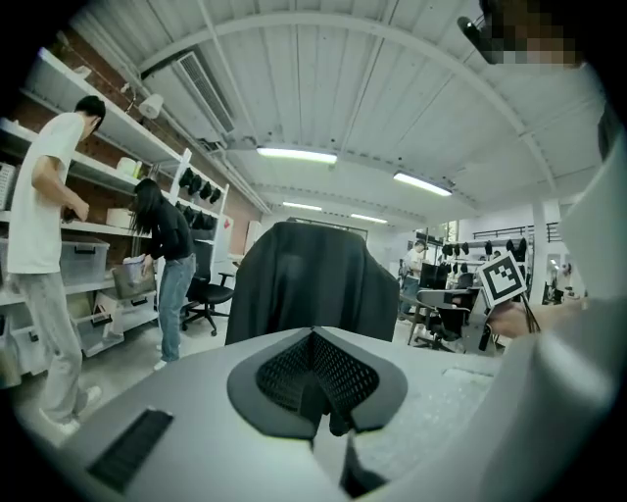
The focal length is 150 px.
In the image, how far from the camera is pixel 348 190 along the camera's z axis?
3832 millimetres

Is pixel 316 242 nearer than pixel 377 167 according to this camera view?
Yes

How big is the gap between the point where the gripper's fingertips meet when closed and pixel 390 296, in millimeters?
346

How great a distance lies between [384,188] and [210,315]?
4187mm

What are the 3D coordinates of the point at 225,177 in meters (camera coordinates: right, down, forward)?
(-2.096, -1.782, 3.057)

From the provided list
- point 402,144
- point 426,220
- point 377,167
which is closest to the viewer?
point 402,144

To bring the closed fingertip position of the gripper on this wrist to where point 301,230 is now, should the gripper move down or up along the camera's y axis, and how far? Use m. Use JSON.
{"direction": "up", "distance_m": 0.109}

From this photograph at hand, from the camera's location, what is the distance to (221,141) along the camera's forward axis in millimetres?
1965

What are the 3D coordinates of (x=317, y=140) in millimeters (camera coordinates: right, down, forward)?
(85, -1851, 2127)

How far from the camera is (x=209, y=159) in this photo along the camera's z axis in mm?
2226

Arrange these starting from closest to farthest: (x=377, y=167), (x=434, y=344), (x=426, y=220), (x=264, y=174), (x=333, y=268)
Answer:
(x=333, y=268) < (x=434, y=344) < (x=377, y=167) < (x=264, y=174) < (x=426, y=220)

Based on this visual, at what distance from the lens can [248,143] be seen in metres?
2.260

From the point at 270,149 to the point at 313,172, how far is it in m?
1.417

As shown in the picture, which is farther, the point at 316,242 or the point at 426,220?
the point at 426,220

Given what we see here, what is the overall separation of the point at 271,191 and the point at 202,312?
3787 mm

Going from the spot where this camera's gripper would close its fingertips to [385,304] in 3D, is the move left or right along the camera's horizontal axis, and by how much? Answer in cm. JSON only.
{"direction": "right", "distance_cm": 19.1}

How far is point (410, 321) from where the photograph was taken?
1973 millimetres

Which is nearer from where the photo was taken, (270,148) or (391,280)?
(391,280)

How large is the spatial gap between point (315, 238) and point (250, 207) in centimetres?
511.0

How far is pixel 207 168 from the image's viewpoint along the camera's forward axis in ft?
7.679

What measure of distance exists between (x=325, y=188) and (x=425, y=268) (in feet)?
10.339

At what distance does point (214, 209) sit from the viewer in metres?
2.211

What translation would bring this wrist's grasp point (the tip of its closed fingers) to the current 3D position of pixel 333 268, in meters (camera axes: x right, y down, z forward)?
(0.043, -0.013, 0.251)

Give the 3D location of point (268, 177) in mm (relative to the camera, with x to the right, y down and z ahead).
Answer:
(-1211, -2039, 3753)

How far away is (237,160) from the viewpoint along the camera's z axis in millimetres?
2913

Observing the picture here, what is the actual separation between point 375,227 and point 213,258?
4.907 m

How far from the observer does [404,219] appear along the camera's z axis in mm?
4360
